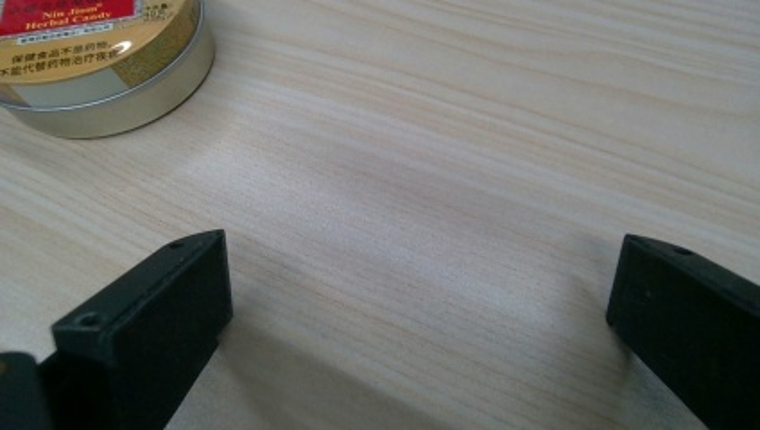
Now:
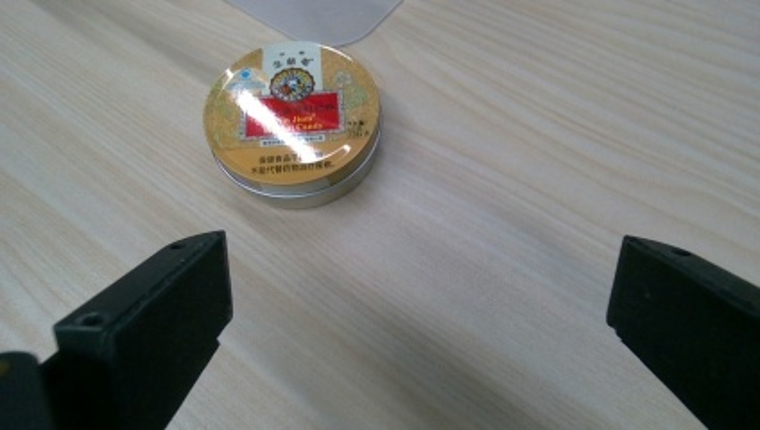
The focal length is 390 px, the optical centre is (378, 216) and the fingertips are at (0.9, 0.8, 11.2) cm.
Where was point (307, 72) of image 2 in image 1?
out of view
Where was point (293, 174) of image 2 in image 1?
[61, 70]
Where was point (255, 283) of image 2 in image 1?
[35, 236]
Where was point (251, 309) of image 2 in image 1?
[27, 269]
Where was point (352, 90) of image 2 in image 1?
out of view
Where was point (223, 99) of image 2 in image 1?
out of view
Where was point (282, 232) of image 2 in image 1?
[81, 167]
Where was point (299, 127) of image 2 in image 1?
[77, 19]
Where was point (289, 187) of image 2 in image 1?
[56, 85]
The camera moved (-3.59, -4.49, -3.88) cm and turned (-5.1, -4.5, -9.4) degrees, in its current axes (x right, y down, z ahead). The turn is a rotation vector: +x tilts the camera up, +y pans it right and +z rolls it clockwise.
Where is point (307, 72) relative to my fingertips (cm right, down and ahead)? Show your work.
Same point in image 1: out of view, so can't triangulate
Estimated depth ≈ 16.0 cm
Right of the camera = (x - centre x) * depth / focal length = (307 - 378) * 16.0 / 390 = -2.9 cm
Down from the camera = (y - centre y) * depth / focal length = (72 - 216) * 16.0 / 390 = -5.9 cm
Offset = (right, down, depth) - fingertips = (-2.9, -5.9, 16.0) - (0.9, 0.8, 11.2) = (-3.8, -6.7, 4.8) cm
Would the fingertips close on that exact spot? no
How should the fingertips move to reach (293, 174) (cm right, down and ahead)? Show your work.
Same point in image 1: (61, 70)
Lens distortion: small
Without the rotation = (61, 70) rotated by (5.1, 4.5, 9.4) degrees = (127, -9)
Parallax in y = -9 - 174 = -183 px
Pixels from centre = -9 - 216 = -225 px
Depth = (focal length * move down - pixels from centre * move ahead) / parallax = (390 * (-4.49) - (-225) * (-3.88)) / (-183) = (-1751.1 - 873) / (-183) = -2624.1 / (-183) = 14.3 cm
Right of the camera = (x - centre x) * depth / focal length = (293 - 378) * 14.3 / 390 = -3.1 cm
Down from the camera = (y - centre y) * depth / focal length = (174 - 216) * 14.3 / 390 = -1.5 cm
Offset = (right, down, depth) - fingertips = (-3.1, -1.5, 14.3) - (0.9, 0.8, 11.2) = (-4.0, -2.3, 3.1) cm
Would the fingertips close on that exact spot? no
